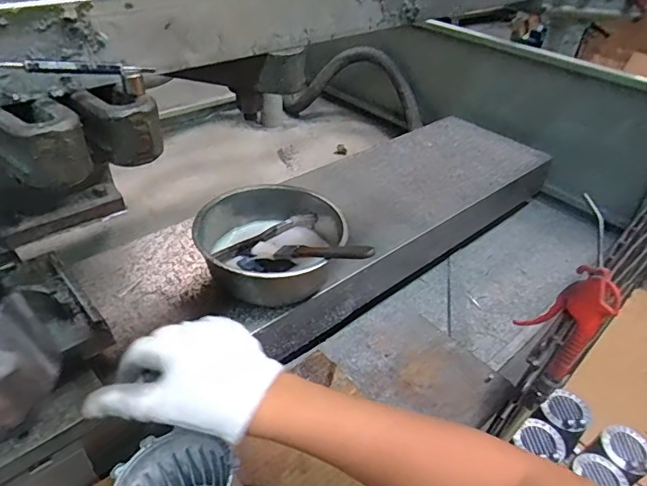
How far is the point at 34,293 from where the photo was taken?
1.520 feet

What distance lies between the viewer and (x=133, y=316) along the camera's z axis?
569 millimetres

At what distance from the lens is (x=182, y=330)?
37.8cm

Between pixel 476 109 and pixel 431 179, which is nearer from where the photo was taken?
pixel 431 179

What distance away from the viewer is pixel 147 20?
235 mm

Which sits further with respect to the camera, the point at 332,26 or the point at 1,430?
the point at 1,430

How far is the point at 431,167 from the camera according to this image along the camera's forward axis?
89.4 cm

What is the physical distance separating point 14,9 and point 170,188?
2.773 feet

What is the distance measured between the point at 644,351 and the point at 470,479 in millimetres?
971

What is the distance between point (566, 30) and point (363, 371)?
82.0 cm

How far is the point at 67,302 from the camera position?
481 mm

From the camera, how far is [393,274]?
0.76m

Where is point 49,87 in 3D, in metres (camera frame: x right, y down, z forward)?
(-0.127, -0.072, 0.220)

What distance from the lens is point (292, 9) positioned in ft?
0.94

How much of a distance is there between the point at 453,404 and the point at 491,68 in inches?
29.25

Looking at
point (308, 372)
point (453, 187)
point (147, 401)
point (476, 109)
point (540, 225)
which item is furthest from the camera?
point (476, 109)

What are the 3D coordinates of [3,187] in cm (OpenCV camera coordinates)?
(-55.5, -9.6, 82.5)

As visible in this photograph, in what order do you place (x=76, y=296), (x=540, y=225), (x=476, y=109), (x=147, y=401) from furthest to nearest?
(x=476, y=109) > (x=540, y=225) > (x=76, y=296) > (x=147, y=401)

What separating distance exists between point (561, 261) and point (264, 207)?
1.802 ft

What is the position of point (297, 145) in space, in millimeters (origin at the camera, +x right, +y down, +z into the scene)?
(-66, -246, 1200)

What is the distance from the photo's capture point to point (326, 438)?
0.36 m

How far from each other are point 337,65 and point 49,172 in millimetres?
1136

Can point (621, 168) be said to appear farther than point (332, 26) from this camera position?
Yes
